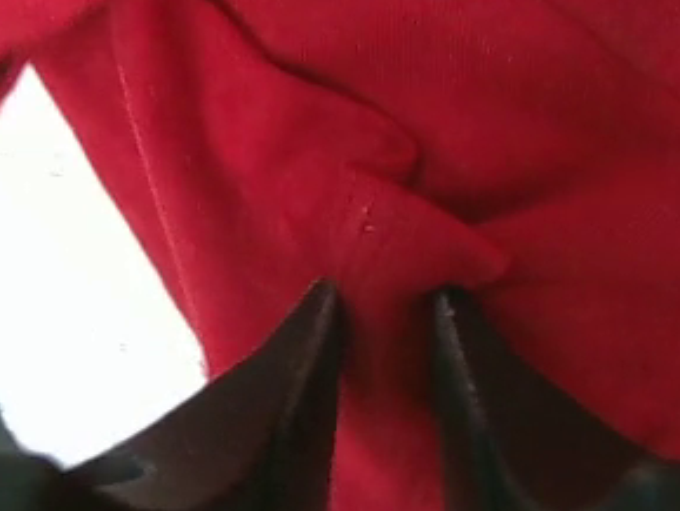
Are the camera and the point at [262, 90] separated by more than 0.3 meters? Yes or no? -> No
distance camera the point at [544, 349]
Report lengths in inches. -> 5.6 inches
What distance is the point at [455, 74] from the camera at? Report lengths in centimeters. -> 12.7 centimeters
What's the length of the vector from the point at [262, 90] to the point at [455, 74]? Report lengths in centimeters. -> 2.9 centimeters
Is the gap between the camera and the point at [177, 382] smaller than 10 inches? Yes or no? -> Yes
